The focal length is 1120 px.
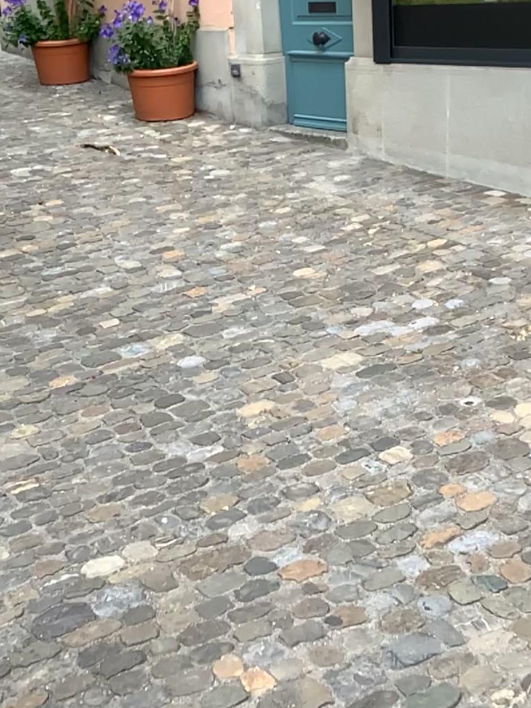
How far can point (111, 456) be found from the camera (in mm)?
3397

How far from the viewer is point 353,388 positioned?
375 cm

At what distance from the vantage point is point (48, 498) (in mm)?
3179

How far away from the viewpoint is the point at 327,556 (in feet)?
9.23

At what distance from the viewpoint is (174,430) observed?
11.6 ft

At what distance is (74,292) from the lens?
482cm

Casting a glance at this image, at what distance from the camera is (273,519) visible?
118 inches

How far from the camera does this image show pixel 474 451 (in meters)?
3.28
